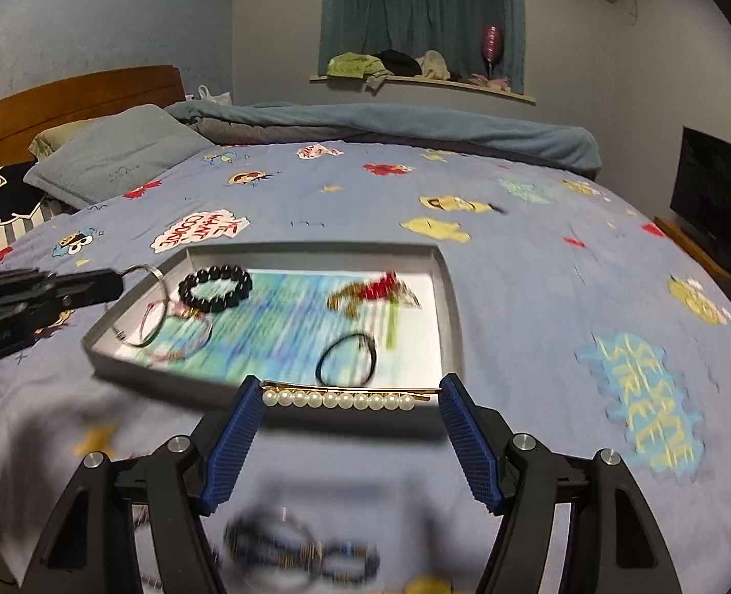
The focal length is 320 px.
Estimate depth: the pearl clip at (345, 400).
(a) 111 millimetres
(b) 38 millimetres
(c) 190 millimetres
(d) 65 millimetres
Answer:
a
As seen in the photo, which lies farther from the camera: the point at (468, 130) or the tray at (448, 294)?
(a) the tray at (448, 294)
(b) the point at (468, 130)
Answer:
b
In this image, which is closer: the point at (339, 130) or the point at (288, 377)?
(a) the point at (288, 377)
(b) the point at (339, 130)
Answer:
a
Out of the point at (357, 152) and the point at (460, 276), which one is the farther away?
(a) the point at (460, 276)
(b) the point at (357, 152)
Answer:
b
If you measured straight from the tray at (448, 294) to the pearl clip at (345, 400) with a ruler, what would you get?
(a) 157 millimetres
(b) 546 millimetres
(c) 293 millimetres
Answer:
a
